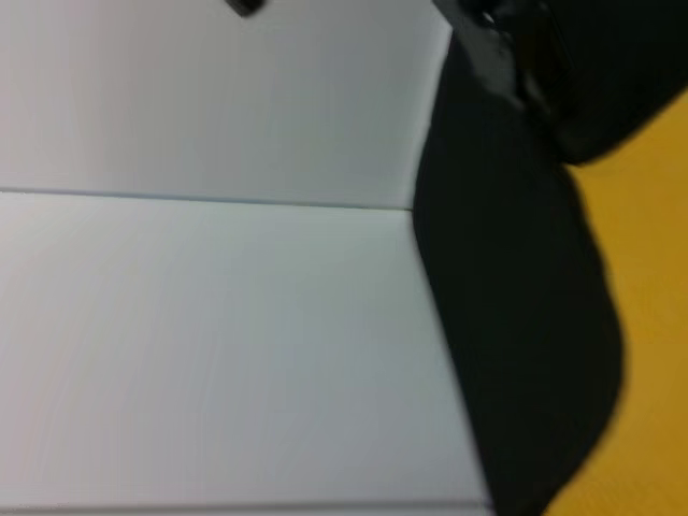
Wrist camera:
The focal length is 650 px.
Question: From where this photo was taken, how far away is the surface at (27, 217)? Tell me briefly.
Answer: The depth of the surface at (27, 217) is 637 mm.

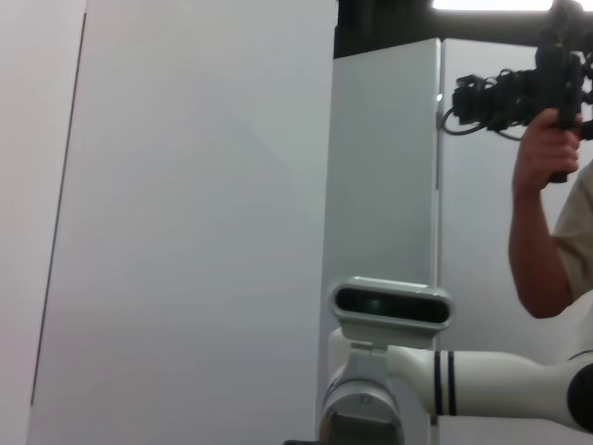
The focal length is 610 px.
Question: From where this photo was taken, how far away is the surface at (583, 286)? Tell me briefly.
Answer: The depth of the surface at (583, 286) is 909 mm.

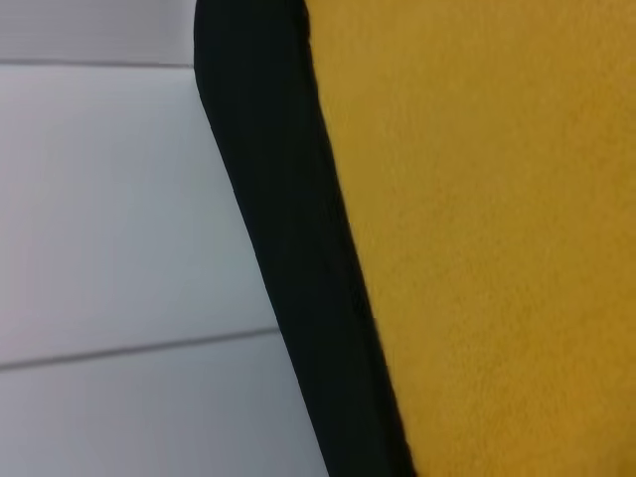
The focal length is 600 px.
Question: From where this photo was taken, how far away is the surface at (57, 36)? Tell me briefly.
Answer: The depth of the surface at (57, 36) is 598 mm.

